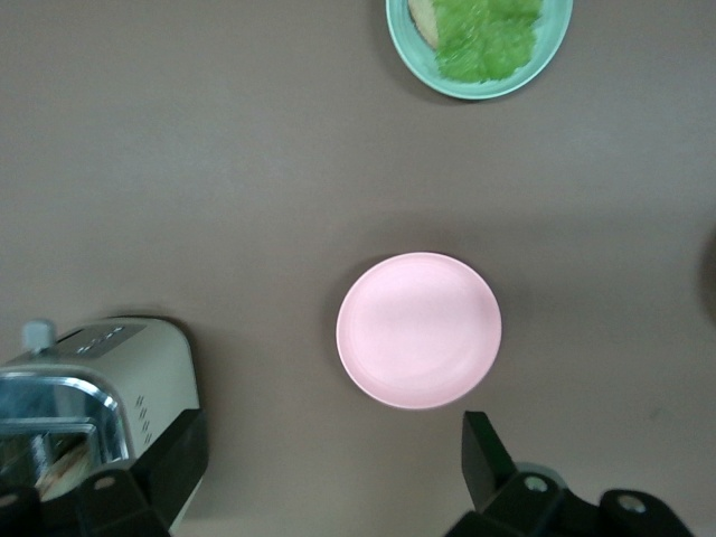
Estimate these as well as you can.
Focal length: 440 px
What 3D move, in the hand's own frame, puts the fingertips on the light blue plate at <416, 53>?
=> 0.07 m right; 0.27 m up; 0.33 m forward
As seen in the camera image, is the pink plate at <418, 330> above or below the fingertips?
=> Above
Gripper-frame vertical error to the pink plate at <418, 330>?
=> 0.04 m down
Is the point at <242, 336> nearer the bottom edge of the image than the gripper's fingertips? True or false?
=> False
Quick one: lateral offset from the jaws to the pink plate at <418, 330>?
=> 0.08 m right
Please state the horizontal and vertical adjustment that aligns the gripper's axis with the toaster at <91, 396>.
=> 0.22 m left; 0.06 m down
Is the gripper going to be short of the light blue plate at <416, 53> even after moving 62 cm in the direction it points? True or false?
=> False
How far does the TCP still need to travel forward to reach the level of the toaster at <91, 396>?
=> About 0.20 m
